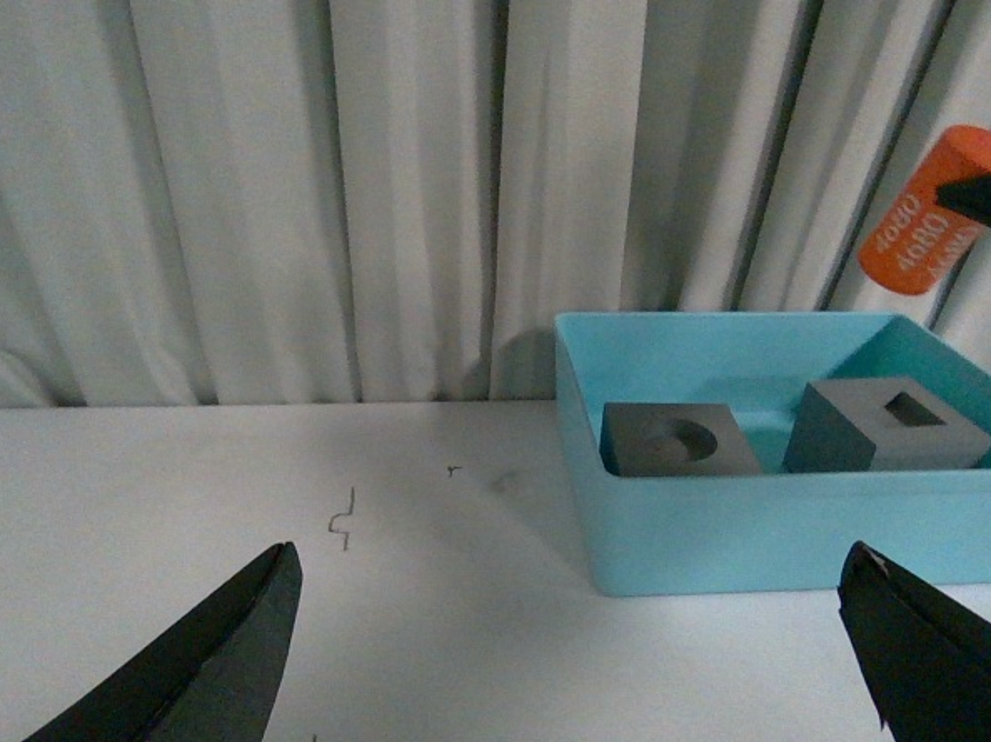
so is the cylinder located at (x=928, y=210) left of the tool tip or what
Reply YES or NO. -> NO
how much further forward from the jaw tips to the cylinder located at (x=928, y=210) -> Still 8.4 inches.
